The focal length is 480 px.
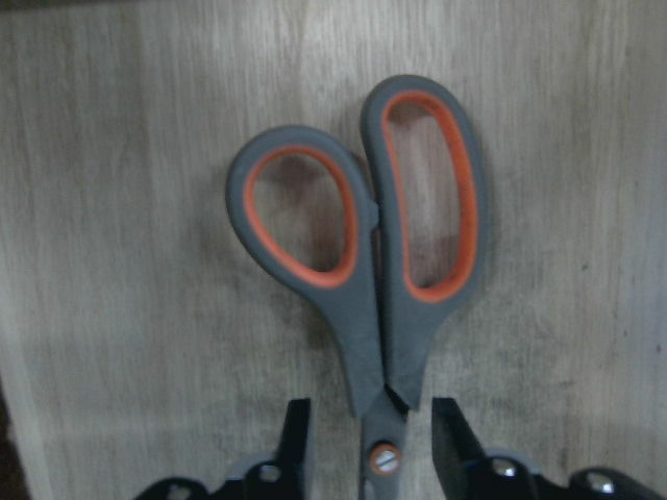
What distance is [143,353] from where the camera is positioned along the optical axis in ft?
0.562

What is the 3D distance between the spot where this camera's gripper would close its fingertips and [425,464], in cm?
3.4

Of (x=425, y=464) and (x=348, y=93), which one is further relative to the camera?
(x=425, y=464)

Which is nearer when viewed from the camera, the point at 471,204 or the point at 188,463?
the point at 471,204

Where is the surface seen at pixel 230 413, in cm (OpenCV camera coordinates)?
(-3.8, 5.9, 17.6)

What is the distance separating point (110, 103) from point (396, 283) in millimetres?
106

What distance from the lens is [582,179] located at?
0.154m

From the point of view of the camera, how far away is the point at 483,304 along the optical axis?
0.164 m

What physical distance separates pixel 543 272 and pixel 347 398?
77 millimetres

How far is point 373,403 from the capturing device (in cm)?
15.2

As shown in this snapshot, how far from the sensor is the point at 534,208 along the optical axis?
6.16 inches

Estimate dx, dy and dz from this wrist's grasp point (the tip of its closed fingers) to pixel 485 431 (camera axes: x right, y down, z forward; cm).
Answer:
(4.2, 0.7, 1.4)

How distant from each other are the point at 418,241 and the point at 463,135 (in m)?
0.036

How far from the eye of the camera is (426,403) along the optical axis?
0.565 ft

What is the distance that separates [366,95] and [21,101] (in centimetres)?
10.9

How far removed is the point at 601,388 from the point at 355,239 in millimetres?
104

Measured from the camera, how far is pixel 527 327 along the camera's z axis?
0.165 m

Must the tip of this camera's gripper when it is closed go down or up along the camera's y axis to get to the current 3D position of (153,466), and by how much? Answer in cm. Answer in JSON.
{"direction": "down", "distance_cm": 2.3}

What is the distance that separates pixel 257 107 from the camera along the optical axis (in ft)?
0.497

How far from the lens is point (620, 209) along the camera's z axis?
0.156m

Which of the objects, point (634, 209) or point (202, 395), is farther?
point (202, 395)

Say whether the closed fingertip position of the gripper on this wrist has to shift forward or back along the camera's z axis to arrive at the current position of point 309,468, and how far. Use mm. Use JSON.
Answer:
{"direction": "back", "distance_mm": 21}

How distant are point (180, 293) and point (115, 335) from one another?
0.096 ft

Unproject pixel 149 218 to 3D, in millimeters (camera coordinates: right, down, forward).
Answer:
(-61, -11, 160)

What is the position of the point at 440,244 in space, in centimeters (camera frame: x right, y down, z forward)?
(3.5, -0.2, 16.0)

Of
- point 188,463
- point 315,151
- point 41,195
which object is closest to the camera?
point 315,151

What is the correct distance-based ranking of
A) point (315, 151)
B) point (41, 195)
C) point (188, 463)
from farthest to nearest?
point (188, 463)
point (41, 195)
point (315, 151)
